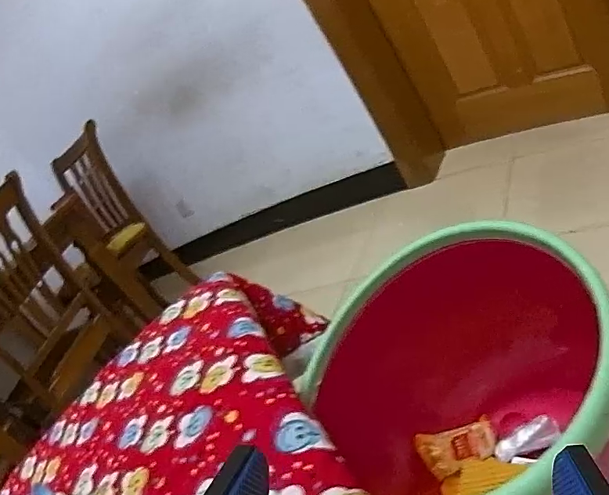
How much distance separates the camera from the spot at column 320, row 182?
About 6 feet
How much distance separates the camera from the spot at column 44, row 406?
About 4 feet
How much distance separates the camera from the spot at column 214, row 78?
About 6 feet
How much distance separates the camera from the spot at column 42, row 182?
About 9 feet
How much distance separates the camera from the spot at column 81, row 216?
About 5 feet
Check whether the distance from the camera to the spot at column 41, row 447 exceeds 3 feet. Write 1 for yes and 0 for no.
0
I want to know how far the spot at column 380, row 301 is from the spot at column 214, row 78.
About 5 feet
